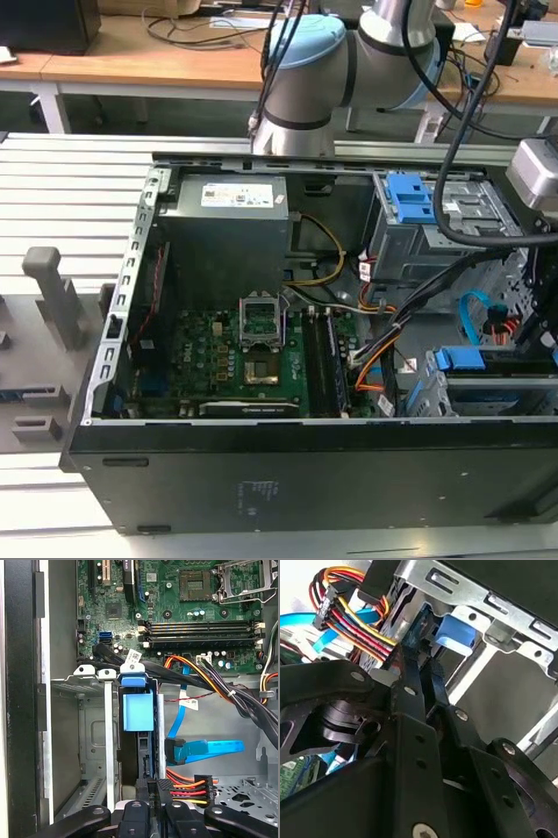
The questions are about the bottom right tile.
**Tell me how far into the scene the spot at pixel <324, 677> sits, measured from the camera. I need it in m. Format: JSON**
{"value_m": 0.099}

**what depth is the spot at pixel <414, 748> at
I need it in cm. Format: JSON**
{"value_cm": 8.6}

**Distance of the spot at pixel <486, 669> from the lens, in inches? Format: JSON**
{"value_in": 11.1}

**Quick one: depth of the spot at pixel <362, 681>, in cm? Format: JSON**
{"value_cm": 11.1}

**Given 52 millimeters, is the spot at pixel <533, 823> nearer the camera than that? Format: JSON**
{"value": false}

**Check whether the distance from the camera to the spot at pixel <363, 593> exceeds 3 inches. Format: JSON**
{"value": true}

